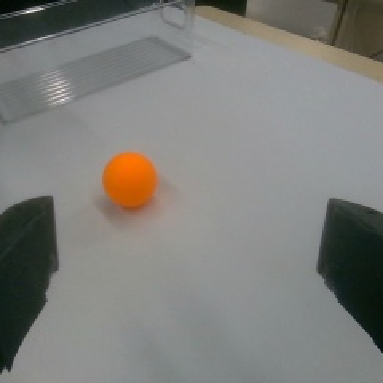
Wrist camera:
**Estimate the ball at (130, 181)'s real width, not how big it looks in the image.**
roughly 4.0 centimetres

